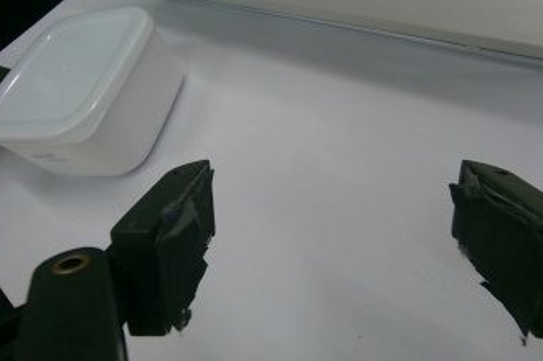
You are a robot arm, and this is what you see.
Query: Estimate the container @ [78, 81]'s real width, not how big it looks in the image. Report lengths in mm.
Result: 119 mm
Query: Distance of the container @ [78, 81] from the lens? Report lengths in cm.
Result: 24.1 cm
